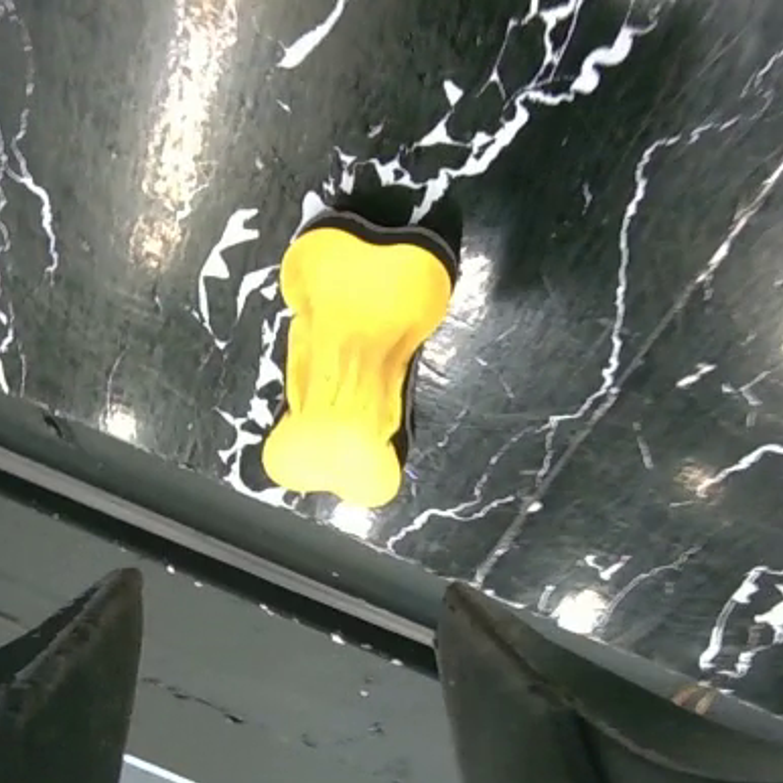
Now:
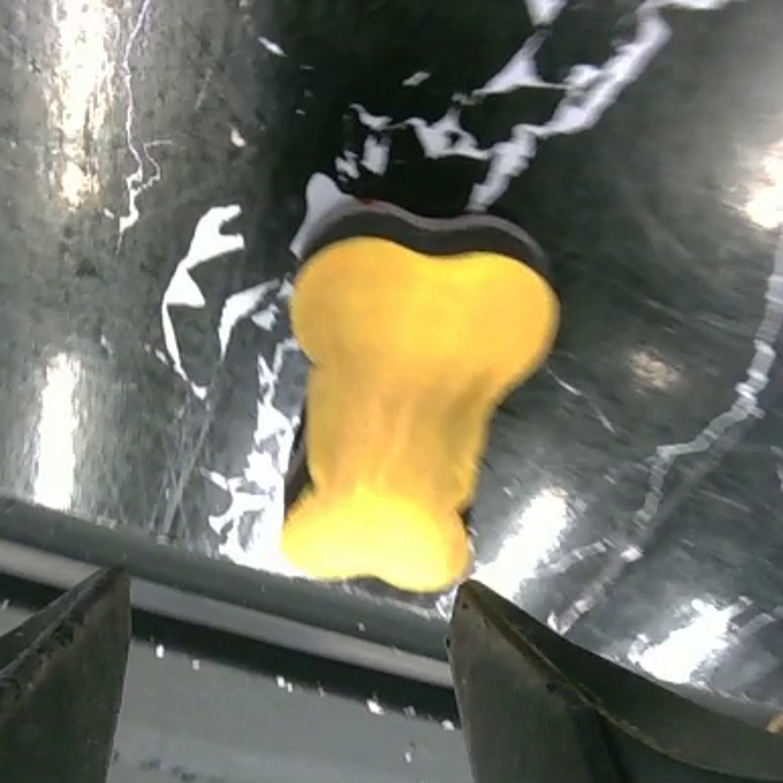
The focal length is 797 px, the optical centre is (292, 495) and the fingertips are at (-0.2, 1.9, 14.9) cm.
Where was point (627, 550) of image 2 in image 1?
[532, 505]
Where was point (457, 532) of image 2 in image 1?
[392, 460]
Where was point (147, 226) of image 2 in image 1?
[194, 218]
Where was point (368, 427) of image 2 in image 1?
[329, 368]
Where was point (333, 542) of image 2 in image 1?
[301, 460]
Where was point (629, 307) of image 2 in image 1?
[519, 301]
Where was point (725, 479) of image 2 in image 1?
[600, 447]
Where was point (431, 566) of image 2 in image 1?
[372, 486]
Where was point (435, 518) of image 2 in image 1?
[375, 445]
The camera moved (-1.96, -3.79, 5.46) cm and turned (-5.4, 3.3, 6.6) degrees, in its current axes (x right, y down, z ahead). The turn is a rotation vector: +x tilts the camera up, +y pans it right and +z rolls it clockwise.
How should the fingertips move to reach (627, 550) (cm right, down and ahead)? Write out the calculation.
Match in image 1: (532, 505)
Lens distortion: small
Without the rotation = (532, 505) rotated by (5.4, -3.3, -6.6) degrees = (479, 406)
Shift in x = 479 - 627 = -148 px
Pixels from centre = 479 - 292 = 187 px
Depth = (focal length · move right - pixels from centre · move ahead) / shift = (797 · (-1.96) - 187 · 5.46) / (-148) = (-1562.12 - 1021.02) / (-148) = -2583.14 / (-148) = 17.5 cm
Right of the camera = (x - centre x) · depth / focal length = (627 - 292) · 17.5 / 797 = 7.4 cm
Down from the camera = (y - centre y) · depth / focal length = (550 - 495) · 17.5 / 797 = 1.2 cm
From the fingertips = (right, down, depth) - fingertips = (7.4, 1.2, 17.5) - (-0.2, 1.9, 14.9) = (7.6, -0.7, 2.6) cm
If I closed now, would that point be between the fingertips? no
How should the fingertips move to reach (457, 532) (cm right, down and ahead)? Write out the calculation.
Match in image 1: (392, 460)
Lens distortion: small
Without the rotation = (392, 460) rotated by (5.4, -3.3, -6.6) degrees = (337, 376)
Shift in y = 376 - 532 = -156 px
Pixels from centre = 376 - 495 = -119 px
Depth = (focal length · move down - pixels from centre · move ahead) / shift = (797 · (-3.79) - (-119) · 5.46) / (-156) = (-3020.63 - (-649.74)) / (-156) = -2370.89 / (-156) = 15.2 cm
Right of the camera = (x - centre x) · depth / focal length = (457 - 292) · 15.2 / 797 = 3.1 cm
Down from the camera = (y - centre y) · depth / focal length = (532 - 495) · 15.2 / 797 = 0.7 cm
From the fingertips = (right, down, depth) - fingertips = (3.1, 0.7, 15.2) - (-0.2, 1.9, 14.9) = (3.3, -1.2, 0.3) cm
If I closed now, would that point be between the fingertips? maybe
